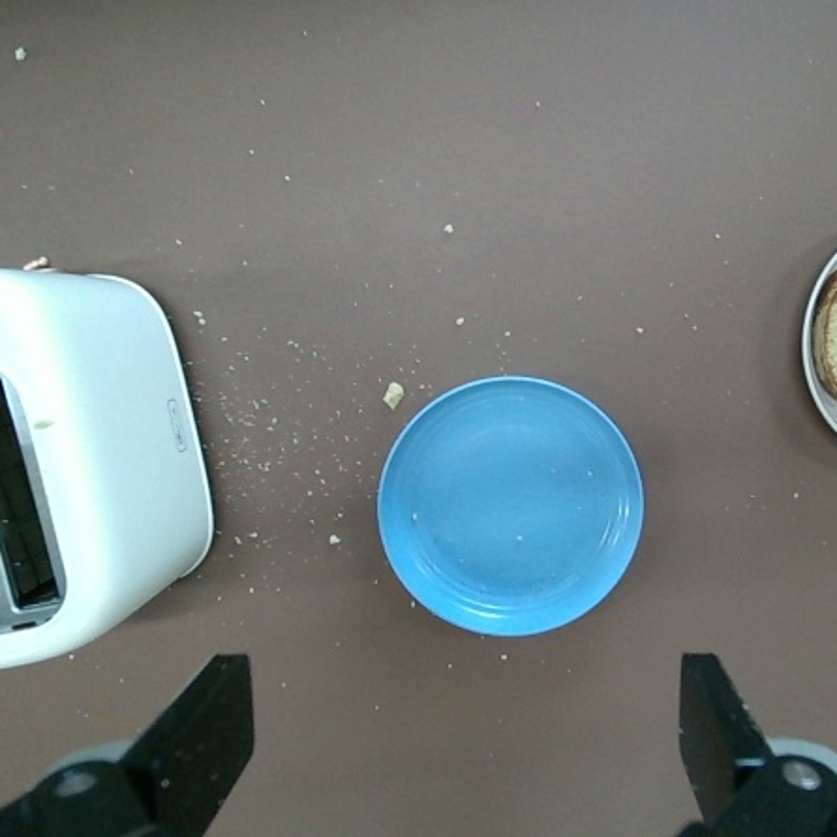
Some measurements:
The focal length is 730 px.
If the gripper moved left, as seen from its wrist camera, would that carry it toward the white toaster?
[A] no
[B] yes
B
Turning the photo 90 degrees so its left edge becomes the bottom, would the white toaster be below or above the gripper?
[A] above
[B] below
B
